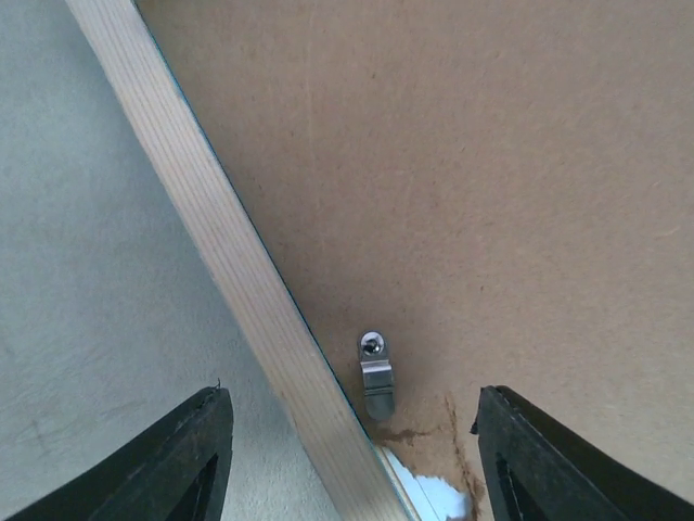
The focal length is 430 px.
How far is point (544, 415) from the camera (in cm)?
7.6
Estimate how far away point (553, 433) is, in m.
0.069
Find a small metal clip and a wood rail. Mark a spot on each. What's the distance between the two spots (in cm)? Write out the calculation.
Small metal clip: pixel (375, 380), depth ≈ 11.6 cm
Wood rail: pixel (207, 228), depth ≈ 10.5 cm
Difference in the image plane ≈ 5.9 cm
Depth difference = 11.6 − 10.5 = 1.1 cm
Total distance = √(difference in the image plane² + depth difference²) = √(5.9² + 1.1²) = 6.0 cm
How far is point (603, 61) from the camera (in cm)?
13.9
